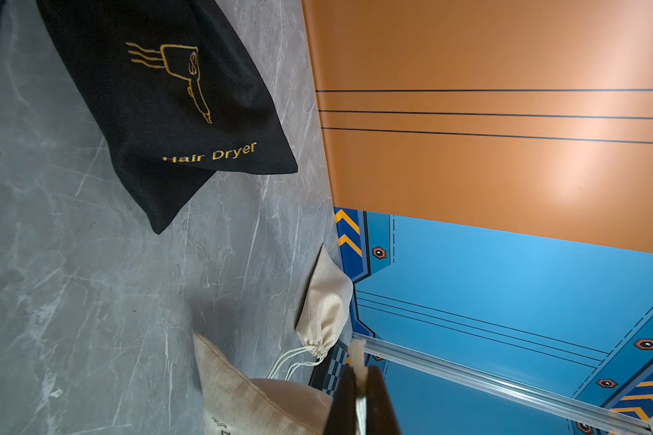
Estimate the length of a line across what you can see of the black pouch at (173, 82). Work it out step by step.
True span ~ 14.4 cm
Edge pixels: (96, 119), (245, 48)
Apparent span = sqrt((245 - 96)**2 + (119 - 48)**2) = 165 px
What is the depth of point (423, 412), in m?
0.885
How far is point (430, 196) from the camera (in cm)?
61.6
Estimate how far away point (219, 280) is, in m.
0.370
